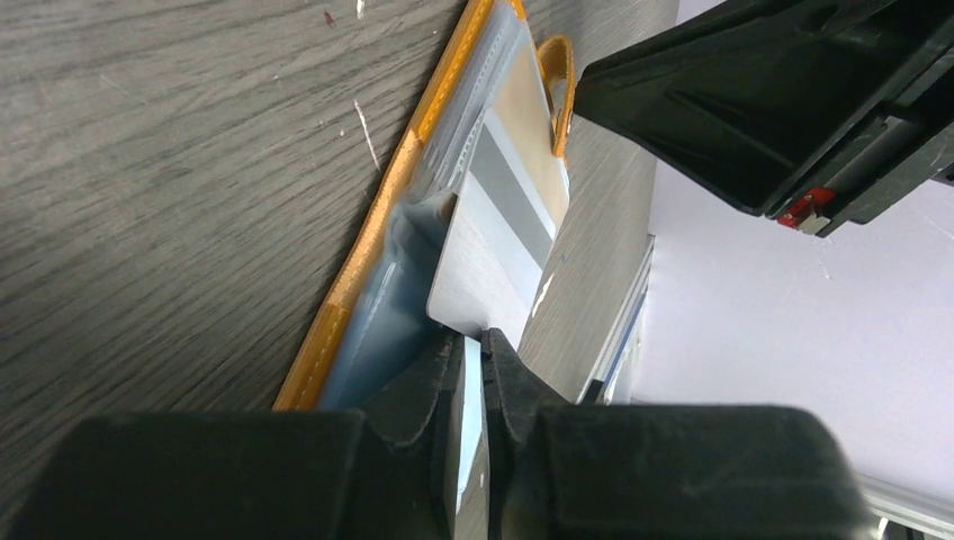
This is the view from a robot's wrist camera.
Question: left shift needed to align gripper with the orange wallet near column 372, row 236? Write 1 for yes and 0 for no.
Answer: 1

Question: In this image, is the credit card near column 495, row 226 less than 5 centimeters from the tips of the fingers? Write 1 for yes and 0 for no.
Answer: 1

